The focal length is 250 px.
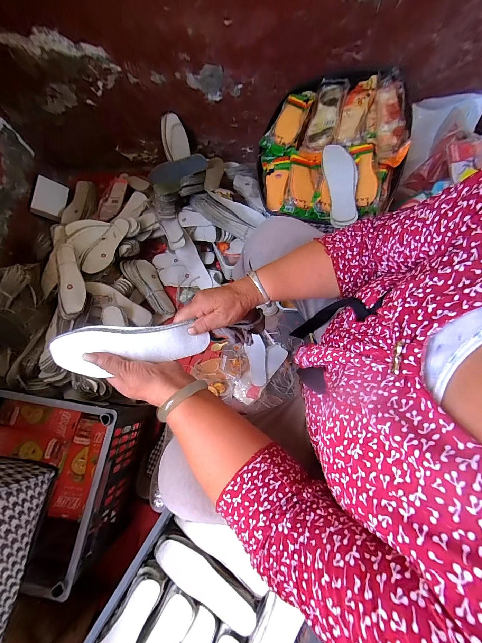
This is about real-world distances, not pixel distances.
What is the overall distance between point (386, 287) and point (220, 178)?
0.815 metres

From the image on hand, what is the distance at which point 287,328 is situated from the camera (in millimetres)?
868

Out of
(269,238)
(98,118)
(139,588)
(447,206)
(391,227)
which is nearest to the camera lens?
(447,206)

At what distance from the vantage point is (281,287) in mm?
358

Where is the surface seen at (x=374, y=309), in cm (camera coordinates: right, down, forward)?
(16.3, -1.5, 30.5)

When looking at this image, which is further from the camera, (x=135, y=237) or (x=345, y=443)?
(x=135, y=237)

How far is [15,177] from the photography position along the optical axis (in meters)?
0.928

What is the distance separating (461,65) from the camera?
2.455 ft

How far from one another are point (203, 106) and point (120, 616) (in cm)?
139.9

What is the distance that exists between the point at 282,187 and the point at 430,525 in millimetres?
696

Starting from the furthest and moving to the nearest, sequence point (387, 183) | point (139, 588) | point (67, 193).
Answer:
point (67, 193)
point (387, 183)
point (139, 588)

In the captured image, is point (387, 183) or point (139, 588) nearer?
point (139, 588)

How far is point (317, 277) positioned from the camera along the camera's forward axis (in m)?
0.359

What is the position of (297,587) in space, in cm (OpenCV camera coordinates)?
(4.9, 22.9, 21.5)

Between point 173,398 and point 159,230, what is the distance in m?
0.763

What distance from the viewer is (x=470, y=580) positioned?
0.131 m

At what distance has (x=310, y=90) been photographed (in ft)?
2.314

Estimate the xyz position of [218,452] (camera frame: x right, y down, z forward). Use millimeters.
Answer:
(-26, 150, 287)

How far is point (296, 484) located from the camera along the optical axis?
281mm

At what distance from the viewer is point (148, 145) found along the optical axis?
1.020 meters

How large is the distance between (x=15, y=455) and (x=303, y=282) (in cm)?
92.9

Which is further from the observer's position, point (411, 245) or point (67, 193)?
point (67, 193)

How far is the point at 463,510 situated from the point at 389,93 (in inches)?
33.97
